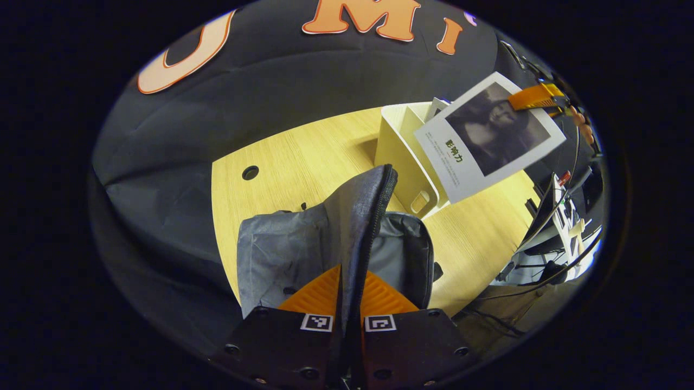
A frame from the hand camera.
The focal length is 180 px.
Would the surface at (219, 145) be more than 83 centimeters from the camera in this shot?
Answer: No.
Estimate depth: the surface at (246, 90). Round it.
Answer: 32 centimeters.
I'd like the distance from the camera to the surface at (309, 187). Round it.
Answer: 45 centimeters.
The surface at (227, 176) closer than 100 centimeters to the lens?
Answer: Yes.
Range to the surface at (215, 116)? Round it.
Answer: 34 centimeters.
